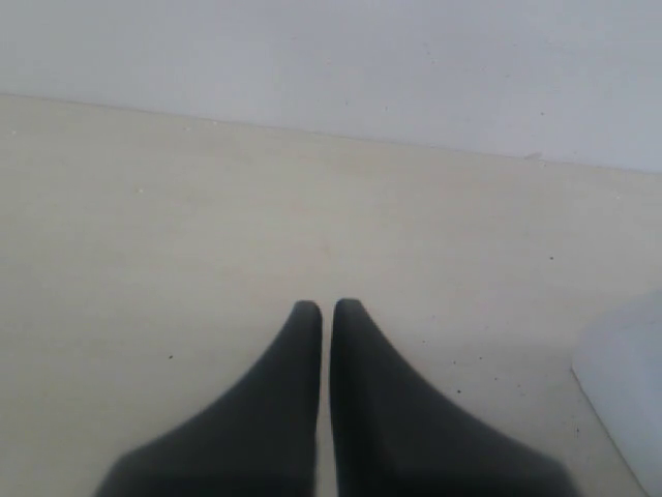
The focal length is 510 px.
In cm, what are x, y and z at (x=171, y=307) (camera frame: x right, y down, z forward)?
(-11.5, 6.0, 37.4)

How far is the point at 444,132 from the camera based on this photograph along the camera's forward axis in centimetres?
70.8

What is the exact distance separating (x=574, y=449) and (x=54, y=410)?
310 mm

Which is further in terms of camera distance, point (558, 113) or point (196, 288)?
point (558, 113)

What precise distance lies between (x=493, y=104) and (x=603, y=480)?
49.9 centimetres

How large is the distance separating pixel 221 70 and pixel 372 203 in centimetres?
27.1

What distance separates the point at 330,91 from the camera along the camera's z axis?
0.670 m

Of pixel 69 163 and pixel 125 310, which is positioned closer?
pixel 125 310

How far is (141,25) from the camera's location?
0.616 m

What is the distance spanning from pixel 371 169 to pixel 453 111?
0.157 metres

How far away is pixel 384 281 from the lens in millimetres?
436

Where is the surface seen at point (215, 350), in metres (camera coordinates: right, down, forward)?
(-0.076, 0.085, 0.345)

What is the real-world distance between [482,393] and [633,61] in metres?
0.528

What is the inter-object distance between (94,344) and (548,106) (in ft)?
2.032

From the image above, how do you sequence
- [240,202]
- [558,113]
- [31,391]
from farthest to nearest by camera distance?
1. [558,113]
2. [240,202]
3. [31,391]

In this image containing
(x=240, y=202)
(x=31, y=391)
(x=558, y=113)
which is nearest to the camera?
(x=31, y=391)

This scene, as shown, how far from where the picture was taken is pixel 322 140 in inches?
26.86

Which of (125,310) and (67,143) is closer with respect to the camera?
(125,310)

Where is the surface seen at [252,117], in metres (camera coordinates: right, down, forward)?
(-0.101, -0.145, 0.689)

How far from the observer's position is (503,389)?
35.0 centimetres

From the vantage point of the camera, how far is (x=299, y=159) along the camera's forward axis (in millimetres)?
619

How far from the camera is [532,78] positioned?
66.6 centimetres

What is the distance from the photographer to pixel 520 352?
0.385 metres
